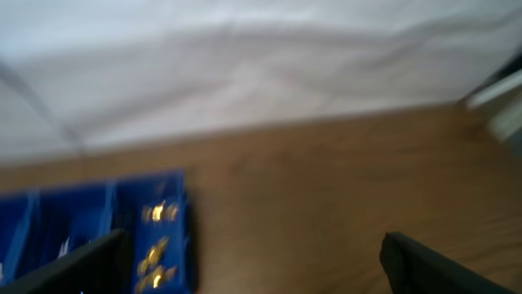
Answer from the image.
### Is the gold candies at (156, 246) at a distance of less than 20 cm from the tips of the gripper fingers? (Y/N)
N.

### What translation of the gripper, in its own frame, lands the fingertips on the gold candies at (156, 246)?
Left 15.7 cm, then down 23.9 cm, then forward 20.3 cm.

